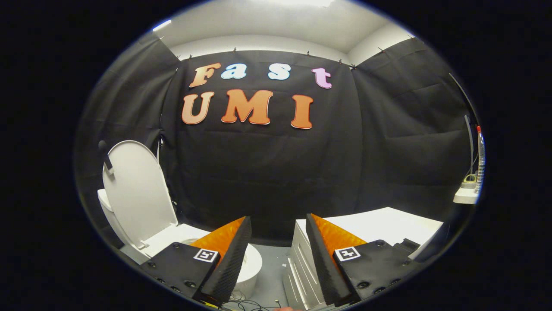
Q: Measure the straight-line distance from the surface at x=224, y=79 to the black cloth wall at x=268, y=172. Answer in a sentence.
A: The 3D distance between the surface at x=224, y=79 and the black cloth wall at x=268, y=172 comes to 1000 mm.
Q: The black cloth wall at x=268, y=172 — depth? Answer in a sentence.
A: From where the picture was taken, the black cloth wall at x=268, y=172 is about 1005 mm away.
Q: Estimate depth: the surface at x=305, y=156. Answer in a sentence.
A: The surface at x=305, y=156 appears at a camera distance of 1017 mm.
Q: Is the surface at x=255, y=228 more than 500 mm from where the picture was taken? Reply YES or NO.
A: YES.
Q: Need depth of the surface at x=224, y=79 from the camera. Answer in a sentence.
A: The camera sees the surface at x=224, y=79 at a depth of 963 mm.
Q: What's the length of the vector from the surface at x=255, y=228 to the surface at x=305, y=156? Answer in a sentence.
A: The distance from the surface at x=255, y=228 to the surface at x=305, y=156 is 794 mm.
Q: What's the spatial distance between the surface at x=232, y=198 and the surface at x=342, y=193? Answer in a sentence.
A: The distance of the surface at x=232, y=198 from the surface at x=342, y=193 is about 899 mm.
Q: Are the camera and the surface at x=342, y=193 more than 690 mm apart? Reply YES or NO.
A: YES.
